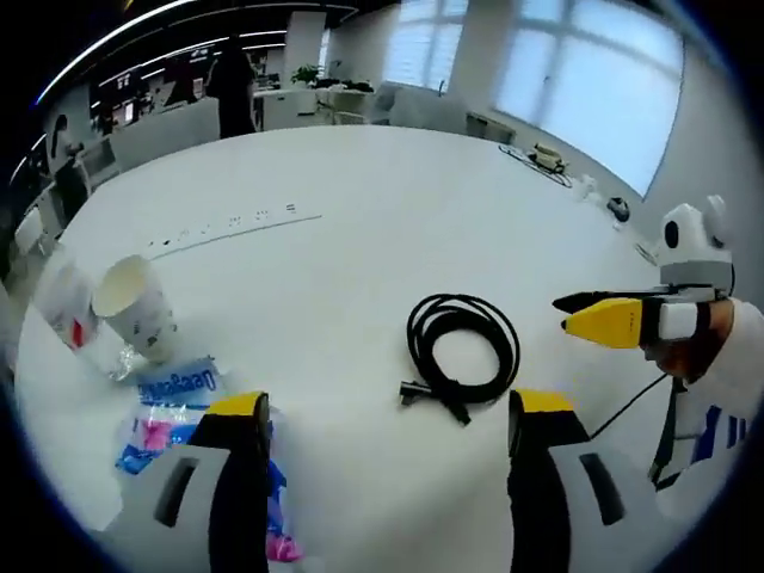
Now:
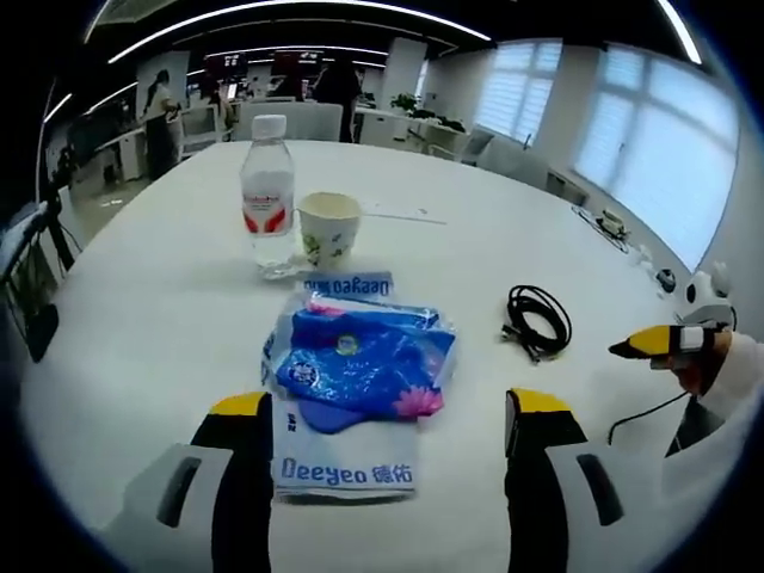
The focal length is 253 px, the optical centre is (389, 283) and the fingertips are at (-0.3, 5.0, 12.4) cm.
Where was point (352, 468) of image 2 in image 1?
out of view
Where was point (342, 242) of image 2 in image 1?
[148, 330]
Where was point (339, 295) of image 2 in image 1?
[168, 400]
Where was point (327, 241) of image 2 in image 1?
[132, 335]
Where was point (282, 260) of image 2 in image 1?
[111, 364]
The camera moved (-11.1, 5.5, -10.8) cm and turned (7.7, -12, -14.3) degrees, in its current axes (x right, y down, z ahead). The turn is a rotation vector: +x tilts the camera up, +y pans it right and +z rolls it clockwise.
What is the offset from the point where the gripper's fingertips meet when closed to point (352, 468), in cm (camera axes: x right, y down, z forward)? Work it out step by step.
In image 1: out of view, so can't triangulate
Depth by eye ≈ 14.0 cm
Right of the camera ≈ -2.5 cm
Down from the camera ≈ 12.8 cm
Offset = (right, down, depth) − fingertips = (-2.5, 12.8, 14.0) − (-0.3, 5.0, 12.4) = (-2.2, 7.8, 1.6) cm
If I closed now, would that point be between the fingertips? no
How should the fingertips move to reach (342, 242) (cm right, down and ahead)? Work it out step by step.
In image 1: (148, 330)
Lens distortion: too large to triangulate
Depth by eye ≈ 26.5 cm
Right of the camera ≈ -5.1 cm
Down from the camera ≈ -4.4 cm
Offset = (right, down, depth) − fingertips = (-5.1, -4.4, 26.5) − (-0.3, 5.0, 12.4) = (-4.8, -9.4, 14.1) cm
If I closed now, would that point be between the fingertips? no
